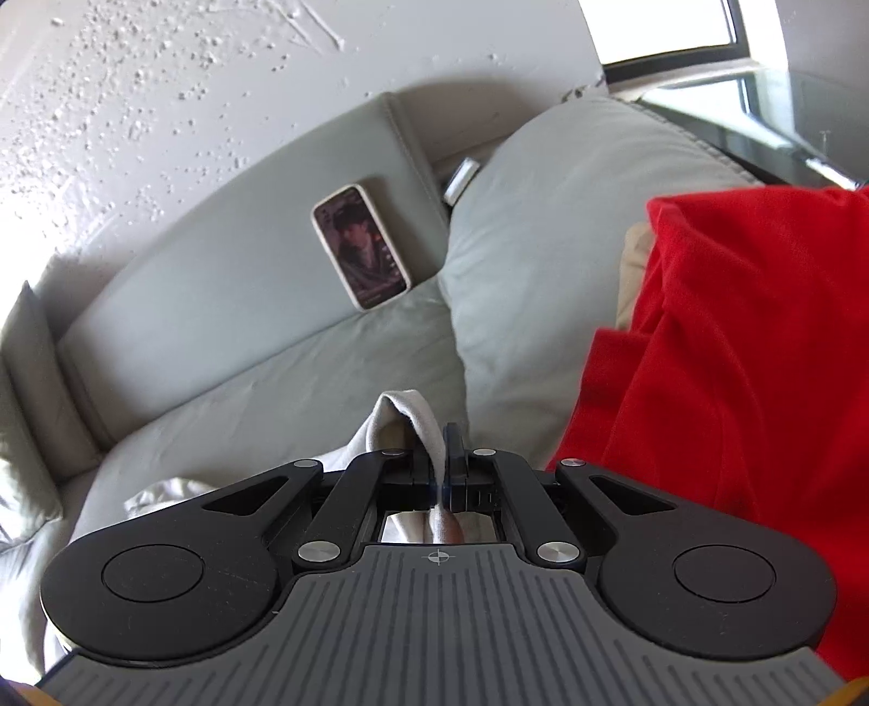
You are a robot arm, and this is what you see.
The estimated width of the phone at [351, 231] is 3.1 inches.
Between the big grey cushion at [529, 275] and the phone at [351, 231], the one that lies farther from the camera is the phone.
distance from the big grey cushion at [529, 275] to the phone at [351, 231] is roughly 9.6 inches
